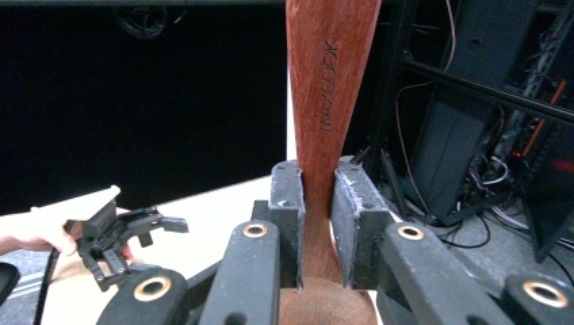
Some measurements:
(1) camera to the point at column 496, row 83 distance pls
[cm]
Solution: 103.4 centimeters
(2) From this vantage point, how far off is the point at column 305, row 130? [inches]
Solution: 3.4 inches
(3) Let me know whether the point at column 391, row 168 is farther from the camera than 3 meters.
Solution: No
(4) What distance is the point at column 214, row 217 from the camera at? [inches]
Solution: 22.4 inches
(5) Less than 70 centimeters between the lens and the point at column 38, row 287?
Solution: Yes
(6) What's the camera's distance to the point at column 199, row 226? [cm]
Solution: 54.9 centimeters
